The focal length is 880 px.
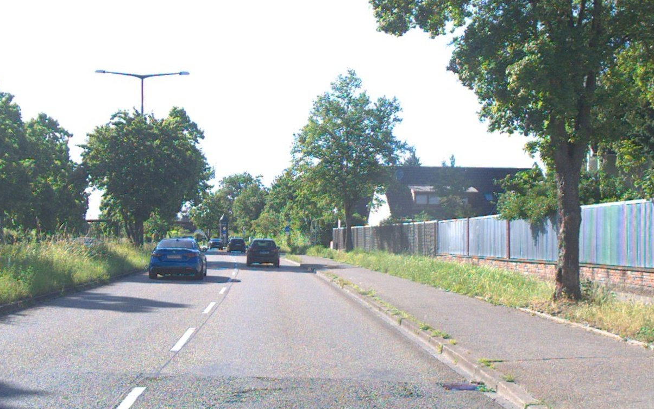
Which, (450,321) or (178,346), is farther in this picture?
(450,321)

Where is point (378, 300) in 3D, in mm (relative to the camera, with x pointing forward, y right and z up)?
(21282, 1255, -2210)

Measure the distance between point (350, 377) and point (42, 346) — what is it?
15.4ft

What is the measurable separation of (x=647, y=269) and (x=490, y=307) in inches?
196

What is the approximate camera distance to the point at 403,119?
60.0 metres

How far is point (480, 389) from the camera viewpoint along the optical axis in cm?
951

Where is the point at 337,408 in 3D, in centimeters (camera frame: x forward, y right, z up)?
(812, 9, -181)

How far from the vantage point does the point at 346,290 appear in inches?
1073

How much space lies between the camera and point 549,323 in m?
14.9

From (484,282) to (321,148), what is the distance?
41.1m

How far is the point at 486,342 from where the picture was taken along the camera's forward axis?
41.1ft

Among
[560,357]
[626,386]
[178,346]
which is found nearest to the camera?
[626,386]

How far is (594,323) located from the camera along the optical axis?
1384cm

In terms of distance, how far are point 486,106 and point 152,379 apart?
8.69 metres

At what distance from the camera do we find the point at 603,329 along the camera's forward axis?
13486 mm

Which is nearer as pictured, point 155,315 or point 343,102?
point 155,315

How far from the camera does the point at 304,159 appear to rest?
61.6 metres

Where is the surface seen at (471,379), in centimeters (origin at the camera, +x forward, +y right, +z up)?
(1028, 169, -196)

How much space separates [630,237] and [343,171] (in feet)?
114

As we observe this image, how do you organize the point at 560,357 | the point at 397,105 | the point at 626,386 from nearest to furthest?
the point at 626,386
the point at 560,357
the point at 397,105

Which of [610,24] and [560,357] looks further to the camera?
[610,24]

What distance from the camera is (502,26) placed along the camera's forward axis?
14967 millimetres

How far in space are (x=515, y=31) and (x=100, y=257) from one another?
72.3ft
